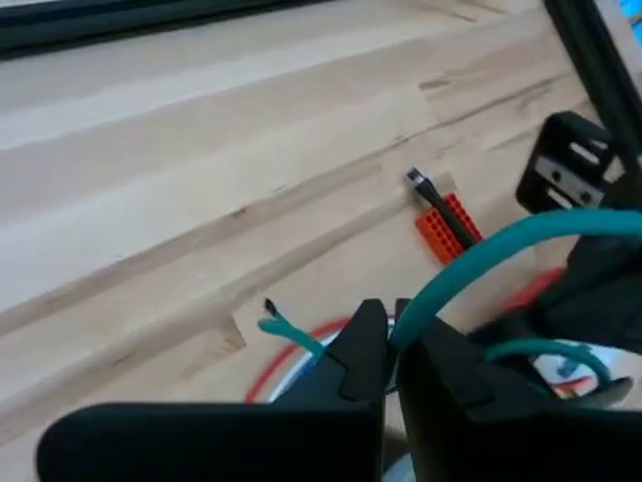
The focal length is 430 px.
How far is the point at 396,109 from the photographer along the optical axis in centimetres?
39.7

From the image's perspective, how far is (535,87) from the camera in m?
0.493

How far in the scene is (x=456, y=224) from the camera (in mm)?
372

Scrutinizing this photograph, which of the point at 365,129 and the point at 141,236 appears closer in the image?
the point at 141,236

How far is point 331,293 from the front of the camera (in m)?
0.332

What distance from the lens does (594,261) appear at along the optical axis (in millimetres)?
157

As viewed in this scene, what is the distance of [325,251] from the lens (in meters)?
0.338

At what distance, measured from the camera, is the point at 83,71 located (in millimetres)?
291

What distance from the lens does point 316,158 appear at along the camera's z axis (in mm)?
351

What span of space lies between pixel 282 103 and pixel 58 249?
0.191 m

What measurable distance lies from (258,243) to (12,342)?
0.510ft

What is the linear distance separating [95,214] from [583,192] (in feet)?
0.925

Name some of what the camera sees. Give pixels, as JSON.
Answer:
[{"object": "green cord", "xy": [432, 301]}]

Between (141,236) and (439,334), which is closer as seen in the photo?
(439,334)

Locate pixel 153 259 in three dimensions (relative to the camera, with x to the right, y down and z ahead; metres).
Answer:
(-0.109, 0.012, 0.285)

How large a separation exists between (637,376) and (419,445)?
1.740ft

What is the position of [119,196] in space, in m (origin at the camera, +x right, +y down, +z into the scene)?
(-0.130, -0.029, 0.285)

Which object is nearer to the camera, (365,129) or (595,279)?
(595,279)
